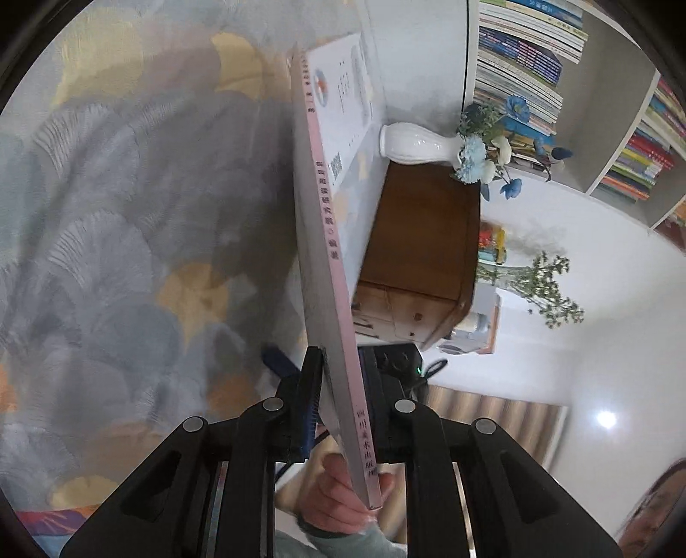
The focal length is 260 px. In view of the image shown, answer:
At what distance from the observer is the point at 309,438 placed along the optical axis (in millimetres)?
72

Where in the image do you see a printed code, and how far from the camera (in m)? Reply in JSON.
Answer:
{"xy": [336, 165], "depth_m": 0.269}

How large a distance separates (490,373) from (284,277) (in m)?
1.781

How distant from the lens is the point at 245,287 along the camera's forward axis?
0.175 metres

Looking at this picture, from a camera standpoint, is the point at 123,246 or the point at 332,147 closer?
the point at 123,246

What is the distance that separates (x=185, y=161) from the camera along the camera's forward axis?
0.102 m

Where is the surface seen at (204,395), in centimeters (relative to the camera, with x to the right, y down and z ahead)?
(-9.0, 7.3, 14.8)

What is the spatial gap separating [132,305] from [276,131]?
0.146m

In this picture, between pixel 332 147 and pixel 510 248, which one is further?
pixel 510 248

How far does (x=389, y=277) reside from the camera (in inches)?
20.79

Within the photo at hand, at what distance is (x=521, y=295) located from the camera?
792mm

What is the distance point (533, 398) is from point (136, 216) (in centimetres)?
218.0

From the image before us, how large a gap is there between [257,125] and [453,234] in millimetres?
476

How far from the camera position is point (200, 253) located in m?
0.129

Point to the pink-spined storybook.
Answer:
(329, 275)

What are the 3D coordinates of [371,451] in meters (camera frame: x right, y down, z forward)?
(0.010, 0.051, 0.070)

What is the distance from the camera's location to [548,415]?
135.4 cm

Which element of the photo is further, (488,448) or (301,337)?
(301,337)

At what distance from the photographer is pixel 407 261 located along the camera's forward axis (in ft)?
1.729
